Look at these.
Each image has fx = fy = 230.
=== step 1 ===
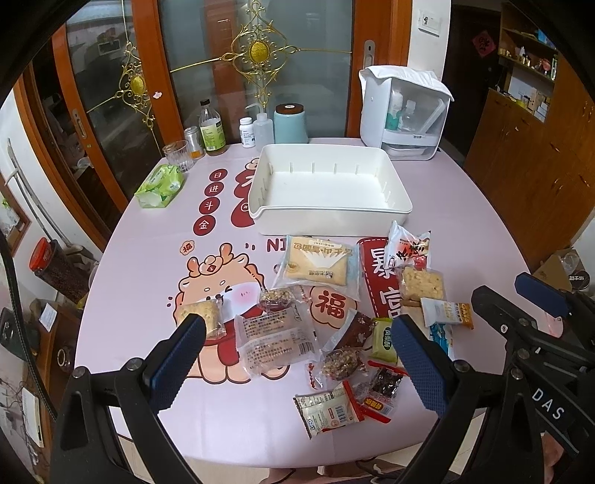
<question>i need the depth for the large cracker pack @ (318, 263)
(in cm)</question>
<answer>38.9 centimeters</answer>
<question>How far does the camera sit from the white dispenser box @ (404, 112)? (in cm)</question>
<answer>52.8 centimeters</answer>
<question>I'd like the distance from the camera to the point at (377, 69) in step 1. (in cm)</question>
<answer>44.1 centimeters</answer>
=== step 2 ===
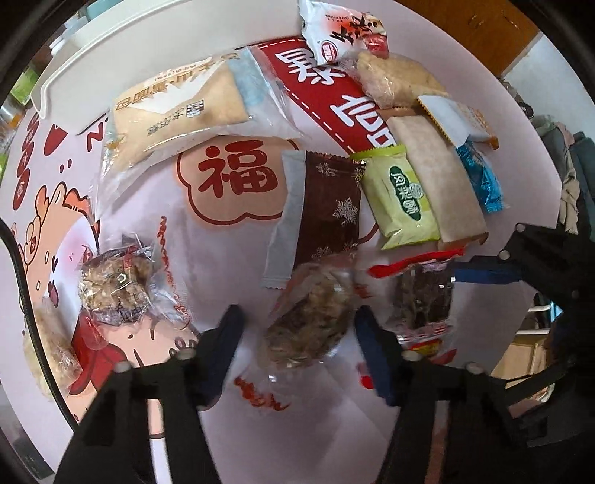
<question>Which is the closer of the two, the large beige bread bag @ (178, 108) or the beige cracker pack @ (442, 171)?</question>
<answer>the large beige bread bag</answer>
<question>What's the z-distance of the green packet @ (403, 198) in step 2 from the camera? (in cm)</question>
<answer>12.9 centimeters</answer>
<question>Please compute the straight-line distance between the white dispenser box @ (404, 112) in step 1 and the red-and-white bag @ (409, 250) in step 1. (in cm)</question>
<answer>44.7 centimeters</answer>
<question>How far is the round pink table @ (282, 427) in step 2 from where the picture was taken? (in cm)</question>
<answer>11.5 centimeters</answer>
